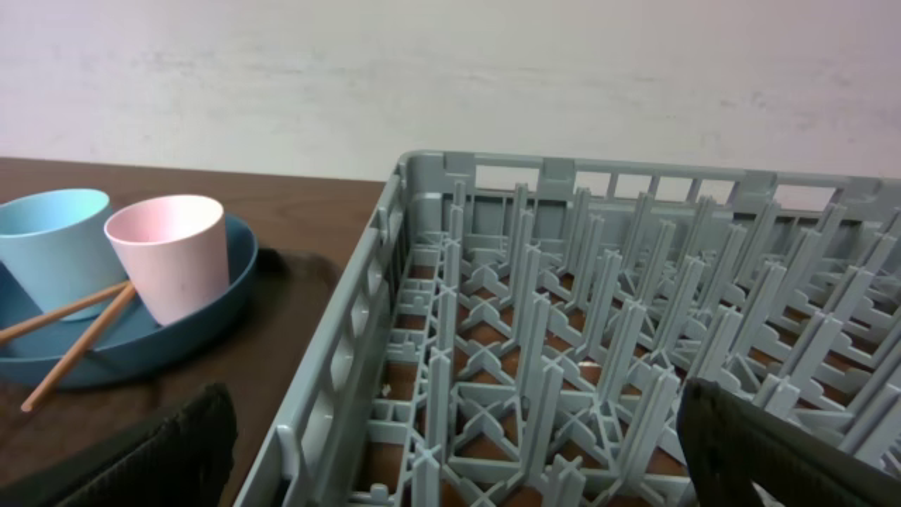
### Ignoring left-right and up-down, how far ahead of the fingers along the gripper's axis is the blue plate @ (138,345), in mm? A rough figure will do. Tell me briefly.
The blue plate: 156 mm.

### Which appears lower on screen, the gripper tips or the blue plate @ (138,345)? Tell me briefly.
The gripper tips are lower in the camera image.

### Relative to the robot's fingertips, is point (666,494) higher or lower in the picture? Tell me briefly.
Point (666,494) is lower in the picture.

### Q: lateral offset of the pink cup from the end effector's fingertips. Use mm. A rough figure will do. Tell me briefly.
171 mm to the left, more or less.

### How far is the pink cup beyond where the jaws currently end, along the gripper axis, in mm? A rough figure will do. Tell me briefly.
About 200 mm, forward only.

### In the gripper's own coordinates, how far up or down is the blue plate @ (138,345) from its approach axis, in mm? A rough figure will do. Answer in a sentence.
You'd move 97 mm down.

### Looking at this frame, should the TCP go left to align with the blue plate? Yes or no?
Yes.

